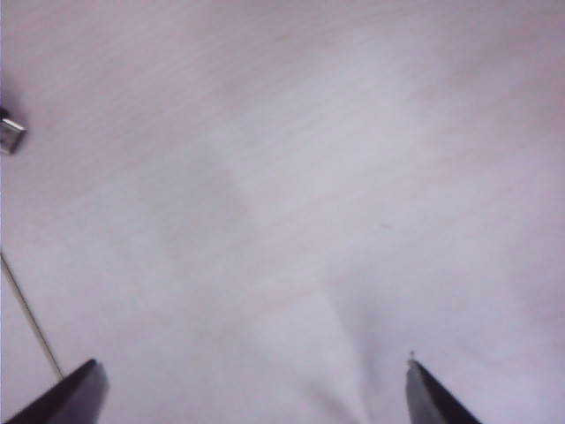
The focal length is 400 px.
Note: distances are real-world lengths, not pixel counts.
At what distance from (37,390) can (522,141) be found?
0.809ft

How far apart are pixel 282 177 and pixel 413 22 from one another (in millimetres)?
90

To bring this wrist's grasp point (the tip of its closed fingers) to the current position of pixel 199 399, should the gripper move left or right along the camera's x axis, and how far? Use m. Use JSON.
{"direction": "left", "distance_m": 0.032}

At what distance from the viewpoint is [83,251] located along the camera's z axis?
183mm

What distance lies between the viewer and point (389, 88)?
180 millimetres

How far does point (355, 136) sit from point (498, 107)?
2.55 inches

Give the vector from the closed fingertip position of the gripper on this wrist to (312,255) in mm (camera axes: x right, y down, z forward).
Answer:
(20, -19, 87)

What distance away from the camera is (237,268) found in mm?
182

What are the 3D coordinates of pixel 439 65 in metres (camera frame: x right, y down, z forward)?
(0.067, -0.066, 0.180)

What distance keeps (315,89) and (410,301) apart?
105 millimetres

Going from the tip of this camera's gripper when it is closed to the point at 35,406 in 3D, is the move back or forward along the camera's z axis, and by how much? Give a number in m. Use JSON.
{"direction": "back", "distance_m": 0.017}

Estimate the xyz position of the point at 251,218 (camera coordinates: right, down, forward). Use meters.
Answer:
(-0.018, 0.003, 0.182)

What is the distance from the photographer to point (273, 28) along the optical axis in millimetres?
181

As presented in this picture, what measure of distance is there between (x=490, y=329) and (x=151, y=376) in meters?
0.155

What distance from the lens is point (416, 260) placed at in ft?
0.596

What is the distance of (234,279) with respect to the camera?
7.18 inches

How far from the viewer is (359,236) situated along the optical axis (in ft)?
0.596

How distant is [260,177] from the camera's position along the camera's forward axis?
182 millimetres

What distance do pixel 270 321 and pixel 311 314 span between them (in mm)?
19

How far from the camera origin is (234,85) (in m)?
0.181

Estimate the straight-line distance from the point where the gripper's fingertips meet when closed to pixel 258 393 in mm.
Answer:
99

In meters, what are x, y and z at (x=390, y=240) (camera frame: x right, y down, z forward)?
(0.046, 0.013, 0.182)
